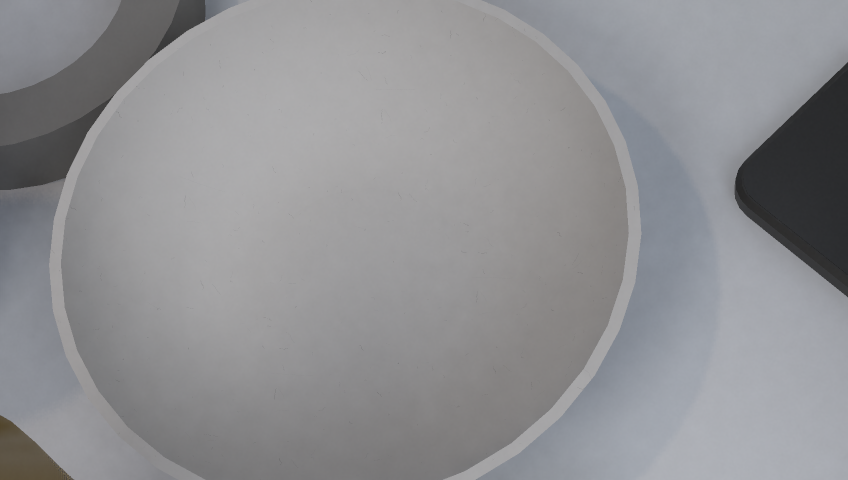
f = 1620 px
Camera distance of the bowl located at <345, 243>?
Answer: 17.2 inches
what is distance of the spot at <402, 60> to the camera
Answer: 17.3 inches
Looking at this photo, what's the depth of the spot at <534, 113>?
Answer: 16.7 inches
i need the depth for the spot at <48, 163>
Answer: 17.8 inches
From this vantage point, how far off is the spot at <57, 272>?
Answer: 15.8 inches
